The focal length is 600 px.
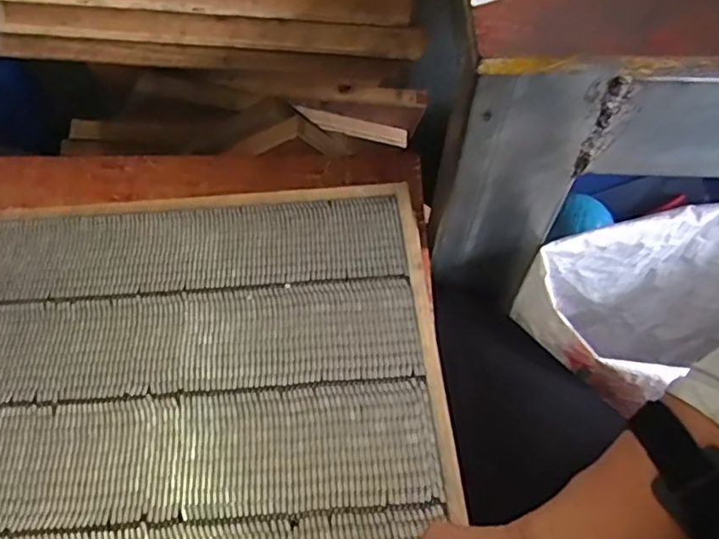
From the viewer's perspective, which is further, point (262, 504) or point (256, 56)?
point (256, 56)

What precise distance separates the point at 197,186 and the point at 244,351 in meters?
0.234

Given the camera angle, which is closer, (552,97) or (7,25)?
(552,97)

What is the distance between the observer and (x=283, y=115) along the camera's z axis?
0.644 meters

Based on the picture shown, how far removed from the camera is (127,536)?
1.289 ft

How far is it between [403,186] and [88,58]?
331mm

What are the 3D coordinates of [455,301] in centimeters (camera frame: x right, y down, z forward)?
(9.4, 3.1, 61.0)

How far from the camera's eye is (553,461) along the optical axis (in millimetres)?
564

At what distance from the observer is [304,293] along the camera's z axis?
49.3 cm

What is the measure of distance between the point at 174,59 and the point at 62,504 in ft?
1.329

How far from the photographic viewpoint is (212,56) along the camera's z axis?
57.1cm

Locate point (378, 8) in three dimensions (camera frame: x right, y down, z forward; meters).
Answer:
(0.017, -0.239, 0.543)

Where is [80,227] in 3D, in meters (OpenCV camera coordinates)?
(-0.252, -0.038, 0.525)

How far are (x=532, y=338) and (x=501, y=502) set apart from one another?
15.8cm

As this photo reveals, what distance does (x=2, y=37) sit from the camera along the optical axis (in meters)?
0.539

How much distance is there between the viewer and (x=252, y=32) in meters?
0.548

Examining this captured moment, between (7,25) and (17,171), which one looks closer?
(7,25)

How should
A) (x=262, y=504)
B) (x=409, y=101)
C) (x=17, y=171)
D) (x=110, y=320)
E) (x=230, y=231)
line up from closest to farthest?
(x=262, y=504) < (x=110, y=320) < (x=230, y=231) < (x=17, y=171) < (x=409, y=101)

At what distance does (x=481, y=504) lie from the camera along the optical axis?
59.0cm

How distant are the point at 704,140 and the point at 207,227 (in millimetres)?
402

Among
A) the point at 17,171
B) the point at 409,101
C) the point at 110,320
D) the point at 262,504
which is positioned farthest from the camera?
the point at 409,101

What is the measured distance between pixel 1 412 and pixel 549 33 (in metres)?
0.479

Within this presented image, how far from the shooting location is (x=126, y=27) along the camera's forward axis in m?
0.542
